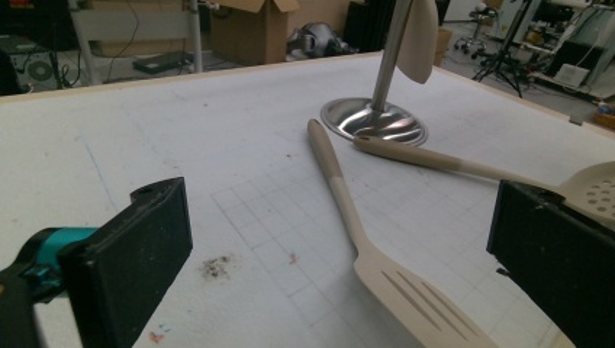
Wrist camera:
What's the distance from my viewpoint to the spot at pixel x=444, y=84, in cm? 61.3cm
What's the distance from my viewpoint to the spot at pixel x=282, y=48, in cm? 242.8cm
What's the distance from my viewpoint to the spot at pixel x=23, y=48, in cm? 129.1cm
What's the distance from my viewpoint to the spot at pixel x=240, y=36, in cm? 231.5cm
